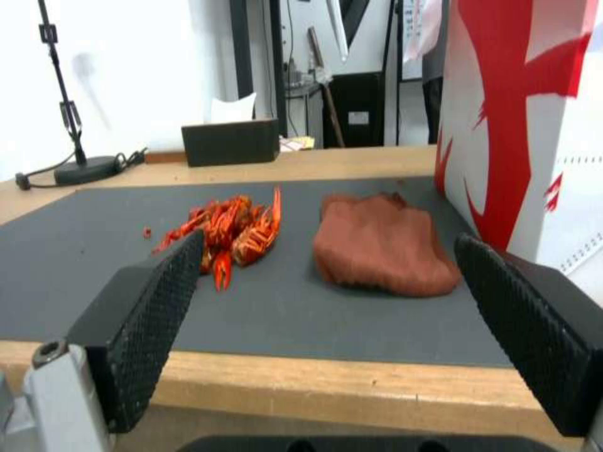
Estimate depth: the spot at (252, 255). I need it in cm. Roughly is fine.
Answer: 37
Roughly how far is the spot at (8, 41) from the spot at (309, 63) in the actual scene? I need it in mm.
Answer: 2033
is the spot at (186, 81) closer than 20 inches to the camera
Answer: No
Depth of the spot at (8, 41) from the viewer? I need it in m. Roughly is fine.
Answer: 0.94
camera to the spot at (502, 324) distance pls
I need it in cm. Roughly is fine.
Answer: 10
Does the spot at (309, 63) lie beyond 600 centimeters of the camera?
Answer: No
